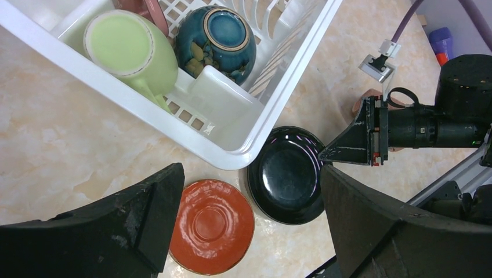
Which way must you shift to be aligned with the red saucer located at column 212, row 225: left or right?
left

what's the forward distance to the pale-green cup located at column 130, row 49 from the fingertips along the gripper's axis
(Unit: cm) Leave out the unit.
11.5

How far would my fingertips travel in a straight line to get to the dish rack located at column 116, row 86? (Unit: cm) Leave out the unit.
12.9

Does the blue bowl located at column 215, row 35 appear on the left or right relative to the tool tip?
left

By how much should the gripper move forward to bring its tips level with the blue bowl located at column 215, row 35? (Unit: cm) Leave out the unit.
22.0

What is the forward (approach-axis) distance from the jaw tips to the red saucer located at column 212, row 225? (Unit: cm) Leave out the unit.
4.5

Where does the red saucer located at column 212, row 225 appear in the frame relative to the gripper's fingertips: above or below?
below

